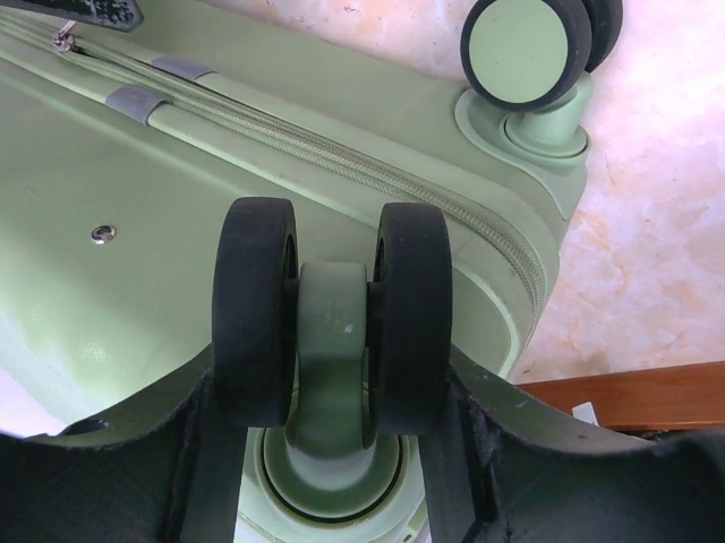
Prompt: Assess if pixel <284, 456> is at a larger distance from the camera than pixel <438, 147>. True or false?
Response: false

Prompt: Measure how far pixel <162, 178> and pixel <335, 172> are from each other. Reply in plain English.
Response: The vector from pixel <162, 178> to pixel <335, 172> has a length of 2.9 inches.

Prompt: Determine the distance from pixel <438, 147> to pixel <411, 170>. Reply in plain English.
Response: The actual distance between pixel <438, 147> and pixel <411, 170> is close to 1.2 inches.

